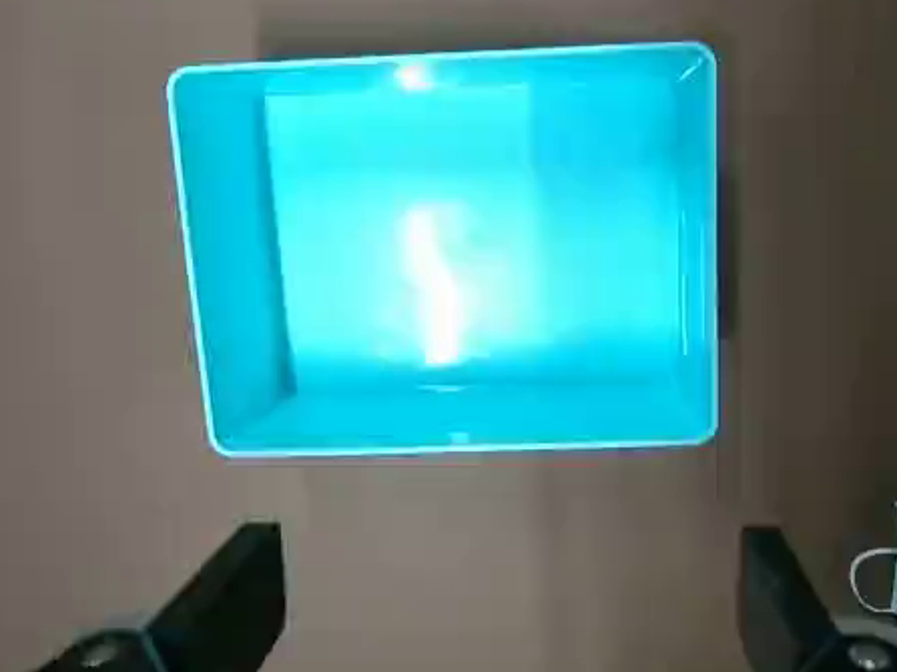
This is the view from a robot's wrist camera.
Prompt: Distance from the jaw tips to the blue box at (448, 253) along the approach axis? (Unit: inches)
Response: 16.4

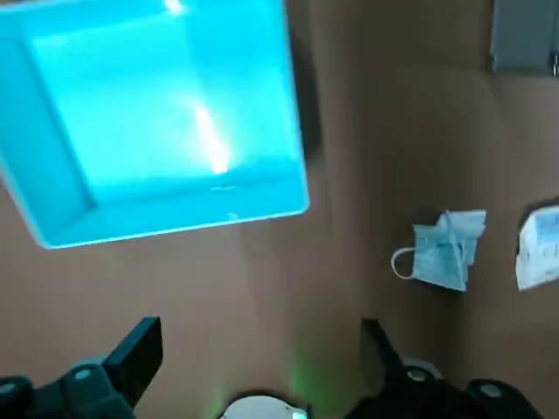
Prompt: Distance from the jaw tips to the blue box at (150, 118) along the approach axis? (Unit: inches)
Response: 11.3

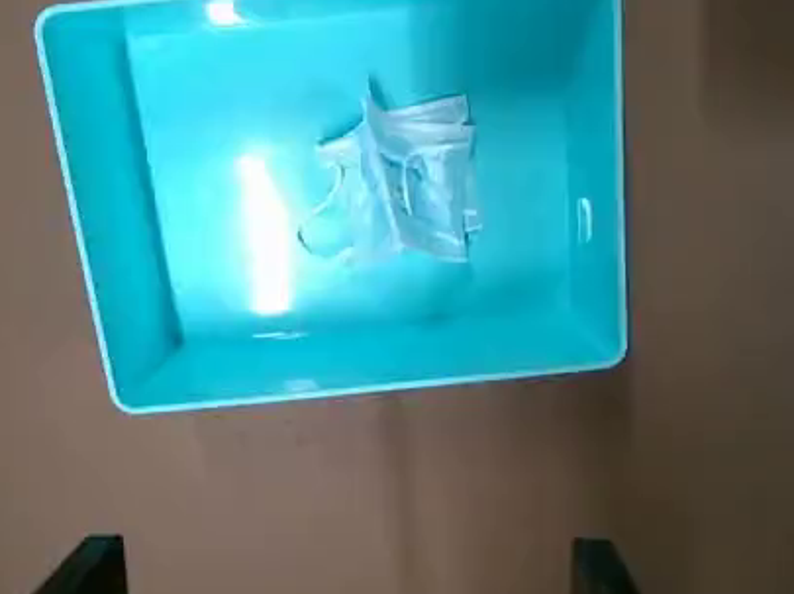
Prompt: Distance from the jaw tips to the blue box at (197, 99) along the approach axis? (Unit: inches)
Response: 15.2

